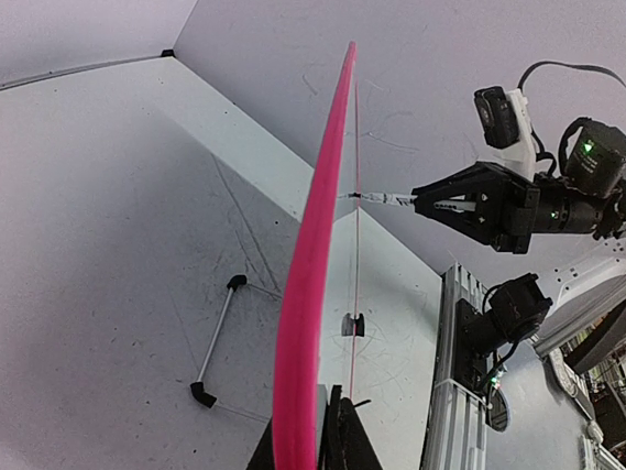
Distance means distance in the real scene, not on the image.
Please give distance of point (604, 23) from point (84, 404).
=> Straight line: 85.1 cm.
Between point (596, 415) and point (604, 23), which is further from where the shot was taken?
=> Point (596, 415) is further.
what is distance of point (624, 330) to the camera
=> 106.3 cm, roughly.
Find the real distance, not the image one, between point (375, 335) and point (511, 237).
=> Roughly 24.1 cm.
